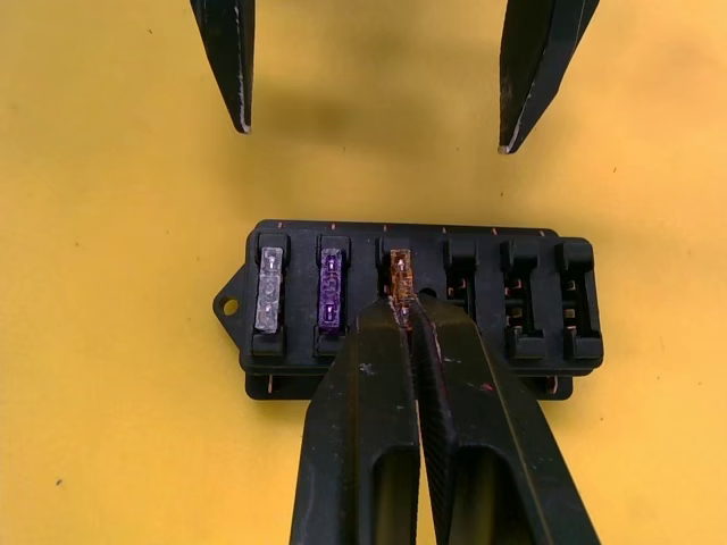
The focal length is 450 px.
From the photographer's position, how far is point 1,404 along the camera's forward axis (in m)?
0.11

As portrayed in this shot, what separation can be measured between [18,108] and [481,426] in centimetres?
16.2

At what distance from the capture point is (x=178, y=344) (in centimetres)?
12.2

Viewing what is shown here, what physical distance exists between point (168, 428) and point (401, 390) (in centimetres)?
8.1

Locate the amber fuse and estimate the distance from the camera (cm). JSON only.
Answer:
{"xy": [398, 271], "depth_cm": 11.0}

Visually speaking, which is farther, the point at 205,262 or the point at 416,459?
the point at 205,262

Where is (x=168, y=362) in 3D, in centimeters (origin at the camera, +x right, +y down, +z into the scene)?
(-5.3, 2.5, 12.1)

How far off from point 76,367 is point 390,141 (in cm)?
11.4

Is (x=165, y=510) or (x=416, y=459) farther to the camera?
(x=165, y=510)

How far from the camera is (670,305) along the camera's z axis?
139 mm

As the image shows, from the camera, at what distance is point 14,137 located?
13.3cm

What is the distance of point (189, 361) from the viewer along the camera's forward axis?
121mm

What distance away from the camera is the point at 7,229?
0.412ft

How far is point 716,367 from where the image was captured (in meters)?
0.14

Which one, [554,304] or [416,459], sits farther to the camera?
[554,304]

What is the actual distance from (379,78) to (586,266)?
0.09 meters

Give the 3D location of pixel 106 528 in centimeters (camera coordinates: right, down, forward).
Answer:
(-6.4, 6.4, 10.9)

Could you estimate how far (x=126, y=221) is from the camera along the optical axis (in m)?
0.13
